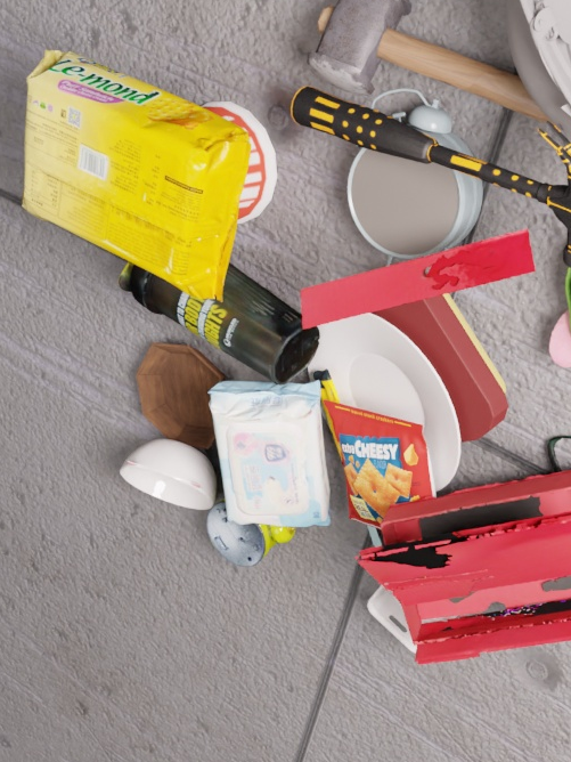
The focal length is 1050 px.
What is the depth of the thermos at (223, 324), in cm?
107.8
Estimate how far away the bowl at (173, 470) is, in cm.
121.2
